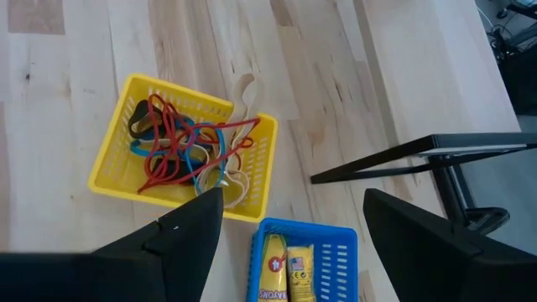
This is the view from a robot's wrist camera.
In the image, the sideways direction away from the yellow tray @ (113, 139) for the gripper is right.
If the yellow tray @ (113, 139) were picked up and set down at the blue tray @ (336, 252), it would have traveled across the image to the right.
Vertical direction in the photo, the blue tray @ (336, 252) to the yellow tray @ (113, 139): up.
